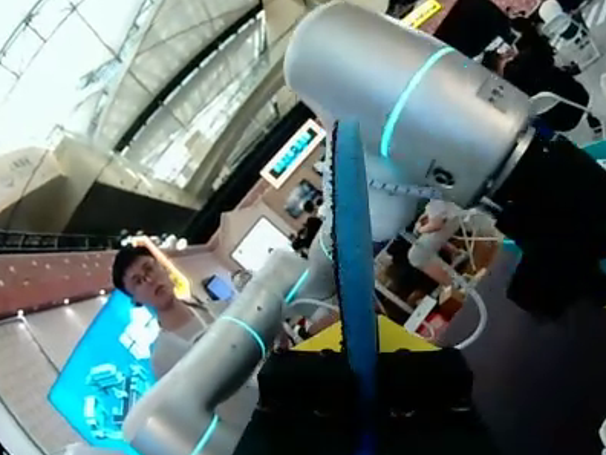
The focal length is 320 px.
Query: How much distance separates the camera from pixel (98, 137)? Reply in plain English.
Result: Seen from the camera, pixel (98, 137) lies at a depth of 4.59 meters.
Query: Would pixel (185, 86) be farther from the viewpoint than pixel (426, 256)?
Result: Yes.
Query: Depth estimate for pixel (173, 324), please. Reply in plain English.
Result: Judging by eye, pixel (173, 324) is 1.07 meters from the camera.
